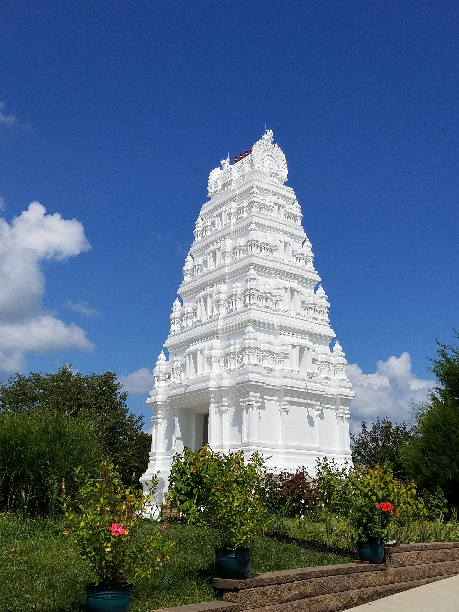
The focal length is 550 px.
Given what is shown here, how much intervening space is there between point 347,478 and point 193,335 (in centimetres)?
1597

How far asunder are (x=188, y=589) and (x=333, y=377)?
20.2 meters

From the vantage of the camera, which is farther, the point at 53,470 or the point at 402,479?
the point at 402,479

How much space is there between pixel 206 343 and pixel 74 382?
12.8 meters

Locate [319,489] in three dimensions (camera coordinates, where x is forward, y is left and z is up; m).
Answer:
(15.11, -2.47, -5.00)

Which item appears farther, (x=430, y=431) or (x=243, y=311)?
(x=243, y=311)

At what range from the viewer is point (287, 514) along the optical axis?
15781mm

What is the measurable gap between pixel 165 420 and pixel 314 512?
1379 cm

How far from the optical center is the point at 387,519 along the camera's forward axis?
10.2 metres

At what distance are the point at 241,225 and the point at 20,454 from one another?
20080 millimetres

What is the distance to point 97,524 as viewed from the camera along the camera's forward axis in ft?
19.6

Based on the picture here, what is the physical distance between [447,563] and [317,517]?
3.79 meters

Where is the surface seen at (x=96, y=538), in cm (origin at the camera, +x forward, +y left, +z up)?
(596, 143, -250)

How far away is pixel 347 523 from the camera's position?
41.4 feet

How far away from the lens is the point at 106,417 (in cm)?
3506

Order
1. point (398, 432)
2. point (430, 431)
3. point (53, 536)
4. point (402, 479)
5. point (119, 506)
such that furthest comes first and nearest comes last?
point (398, 432) > point (402, 479) > point (430, 431) > point (53, 536) > point (119, 506)

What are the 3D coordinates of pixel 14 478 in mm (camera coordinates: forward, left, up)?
(9945, 3857, -3097)

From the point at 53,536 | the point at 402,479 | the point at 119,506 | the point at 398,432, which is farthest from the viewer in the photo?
the point at 398,432

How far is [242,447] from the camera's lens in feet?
75.4

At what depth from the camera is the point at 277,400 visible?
961 inches

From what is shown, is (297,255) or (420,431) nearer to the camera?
(420,431)

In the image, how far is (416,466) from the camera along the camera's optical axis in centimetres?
1819

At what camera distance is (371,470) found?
39.8 ft
